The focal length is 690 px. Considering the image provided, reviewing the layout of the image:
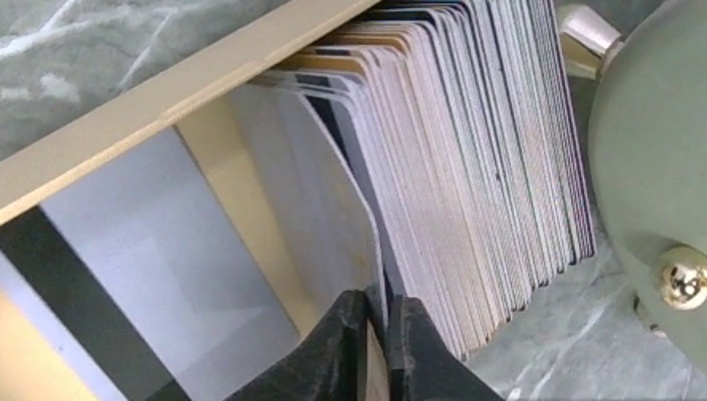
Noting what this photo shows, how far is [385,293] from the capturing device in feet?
0.534

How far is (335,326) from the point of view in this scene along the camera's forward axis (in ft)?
0.391

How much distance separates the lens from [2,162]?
16.4 cm

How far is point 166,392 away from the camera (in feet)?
0.646

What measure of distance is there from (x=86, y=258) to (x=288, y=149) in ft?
0.186

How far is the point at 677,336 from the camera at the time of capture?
280 millimetres

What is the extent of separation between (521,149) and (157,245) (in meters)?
0.099

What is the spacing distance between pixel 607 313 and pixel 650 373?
2.50 inches

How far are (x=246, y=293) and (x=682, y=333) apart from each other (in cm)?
18.5

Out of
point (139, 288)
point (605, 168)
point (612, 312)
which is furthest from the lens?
point (612, 312)

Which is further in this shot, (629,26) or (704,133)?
(629,26)

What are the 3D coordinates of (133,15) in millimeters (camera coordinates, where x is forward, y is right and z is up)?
(175, -53, 45)

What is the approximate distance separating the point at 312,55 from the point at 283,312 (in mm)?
87

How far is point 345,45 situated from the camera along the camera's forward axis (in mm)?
159

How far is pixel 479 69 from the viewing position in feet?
0.546

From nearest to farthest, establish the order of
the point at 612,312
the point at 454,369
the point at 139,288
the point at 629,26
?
the point at 454,369 < the point at 139,288 < the point at 629,26 < the point at 612,312

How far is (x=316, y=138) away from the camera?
0.157 m

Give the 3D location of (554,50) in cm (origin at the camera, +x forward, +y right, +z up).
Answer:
(18.3, 5.4, 4.0)

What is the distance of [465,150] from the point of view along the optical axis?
0.547 feet

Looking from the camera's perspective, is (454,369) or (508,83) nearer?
(454,369)

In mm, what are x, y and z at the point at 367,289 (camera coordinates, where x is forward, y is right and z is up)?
(169, 4, -22)

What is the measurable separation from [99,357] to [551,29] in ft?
0.479

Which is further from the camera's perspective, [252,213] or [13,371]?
[252,213]
